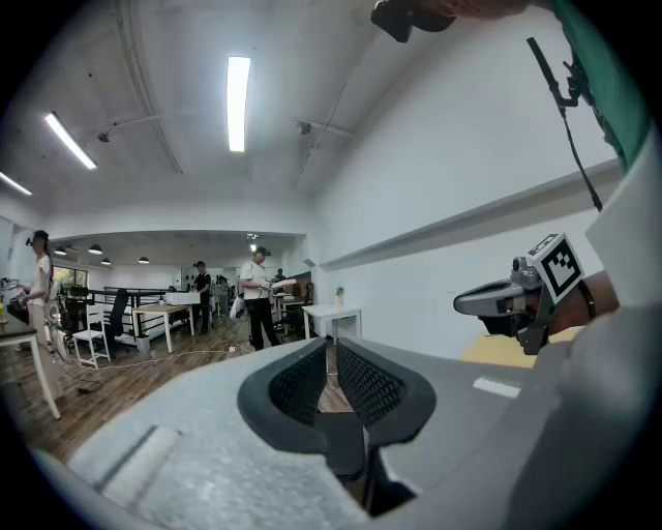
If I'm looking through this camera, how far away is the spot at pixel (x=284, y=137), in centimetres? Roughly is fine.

~202 cm

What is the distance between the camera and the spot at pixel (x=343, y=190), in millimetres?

~2167 mm

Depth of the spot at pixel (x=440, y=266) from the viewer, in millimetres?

~1090 mm

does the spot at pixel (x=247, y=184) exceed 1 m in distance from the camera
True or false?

true

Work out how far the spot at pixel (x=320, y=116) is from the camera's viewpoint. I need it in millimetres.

~1519 mm

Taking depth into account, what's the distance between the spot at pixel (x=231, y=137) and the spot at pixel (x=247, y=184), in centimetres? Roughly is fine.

~153 cm

